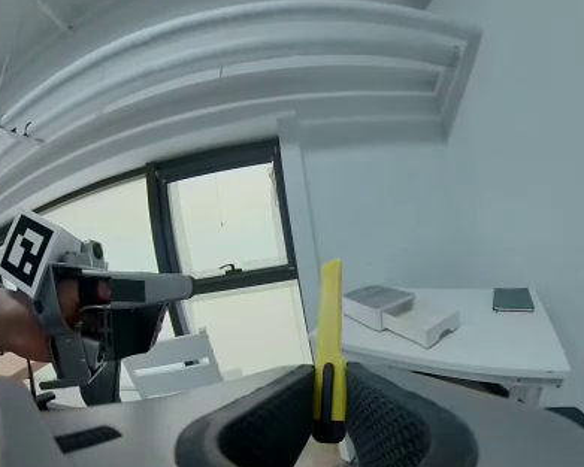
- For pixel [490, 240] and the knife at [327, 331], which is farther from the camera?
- Pixel [490, 240]
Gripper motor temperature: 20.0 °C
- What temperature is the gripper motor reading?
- The gripper motor temperature reads 20.0 °C.
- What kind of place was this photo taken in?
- An indoor room with white walls
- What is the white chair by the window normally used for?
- Sitting on
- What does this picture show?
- A gripper holds a yellow object upright in a white room with a window, a white table and another handheld device with a square black-and-white marker on it.
